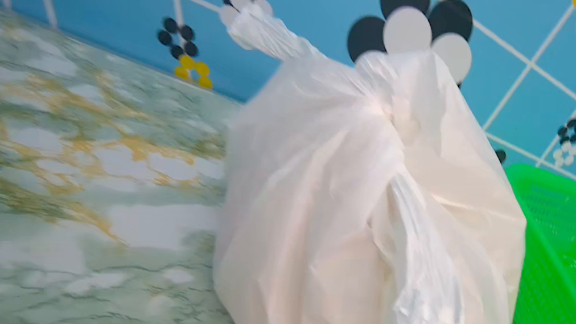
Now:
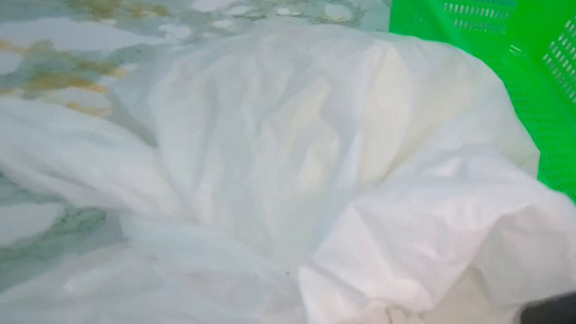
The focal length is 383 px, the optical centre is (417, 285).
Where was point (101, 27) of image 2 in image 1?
hidden
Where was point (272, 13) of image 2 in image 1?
hidden
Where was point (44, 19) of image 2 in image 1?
hidden
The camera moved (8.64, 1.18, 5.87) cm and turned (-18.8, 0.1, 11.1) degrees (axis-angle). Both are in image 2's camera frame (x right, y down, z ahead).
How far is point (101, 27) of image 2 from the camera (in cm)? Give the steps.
Match in image 1: hidden, so can't triangulate
Depth ≈ 26.9 cm
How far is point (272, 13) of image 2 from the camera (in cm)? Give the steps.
Match in image 1: hidden, so can't triangulate
Depth ≈ 34.1 cm
